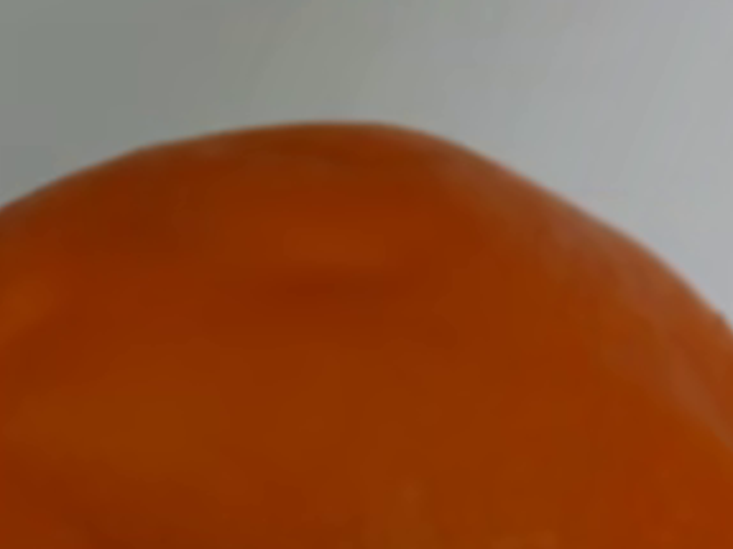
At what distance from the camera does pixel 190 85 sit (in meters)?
0.208

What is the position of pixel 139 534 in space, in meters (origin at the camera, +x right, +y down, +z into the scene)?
(-0.011, 0.013, 0.077)

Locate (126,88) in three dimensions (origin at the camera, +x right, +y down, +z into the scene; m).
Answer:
(-0.033, -0.025, 0.208)

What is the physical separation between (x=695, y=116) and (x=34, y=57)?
0.090 metres

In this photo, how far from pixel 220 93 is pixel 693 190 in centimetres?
6.6

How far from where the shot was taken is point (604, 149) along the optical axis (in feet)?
0.701

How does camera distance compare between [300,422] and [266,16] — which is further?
[266,16]

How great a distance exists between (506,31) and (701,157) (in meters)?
0.031

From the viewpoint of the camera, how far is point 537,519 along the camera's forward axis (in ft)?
0.258

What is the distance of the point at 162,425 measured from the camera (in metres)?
0.079

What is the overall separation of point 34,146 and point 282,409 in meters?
0.137

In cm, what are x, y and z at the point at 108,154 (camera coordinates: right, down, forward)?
(-3.5, -1.6, 20.9)

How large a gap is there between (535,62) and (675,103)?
0.020 meters

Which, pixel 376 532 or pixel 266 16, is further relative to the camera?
pixel 266 16

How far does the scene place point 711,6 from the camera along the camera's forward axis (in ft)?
0.697

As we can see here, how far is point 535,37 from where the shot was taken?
0.690 ft

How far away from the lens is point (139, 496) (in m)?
0.078

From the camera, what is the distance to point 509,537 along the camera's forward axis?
7.8cm

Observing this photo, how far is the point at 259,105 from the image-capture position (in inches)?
8.23
